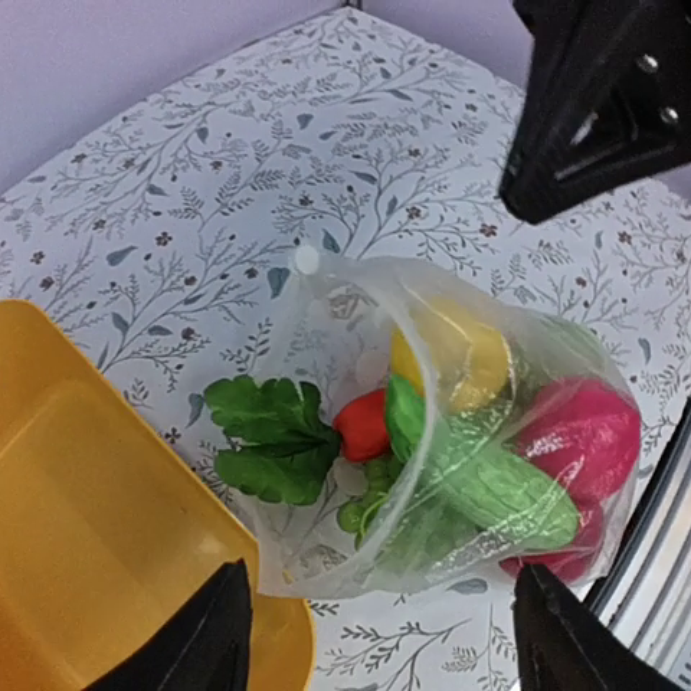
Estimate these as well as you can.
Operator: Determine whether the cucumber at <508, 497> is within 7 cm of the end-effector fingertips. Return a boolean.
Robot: false
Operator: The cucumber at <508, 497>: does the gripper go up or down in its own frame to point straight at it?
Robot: down
